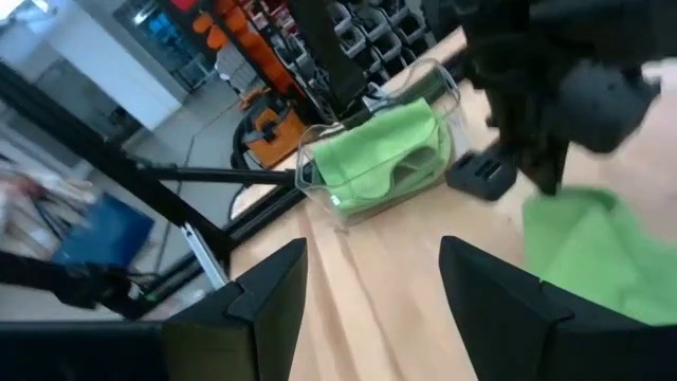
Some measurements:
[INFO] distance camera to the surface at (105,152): 20.6 in
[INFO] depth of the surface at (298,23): 17.8 in
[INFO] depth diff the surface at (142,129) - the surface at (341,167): 188.5 in
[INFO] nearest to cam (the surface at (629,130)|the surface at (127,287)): the surface at (629,130)
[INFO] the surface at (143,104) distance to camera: 202.6 in
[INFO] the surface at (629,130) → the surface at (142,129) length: 241.0 in
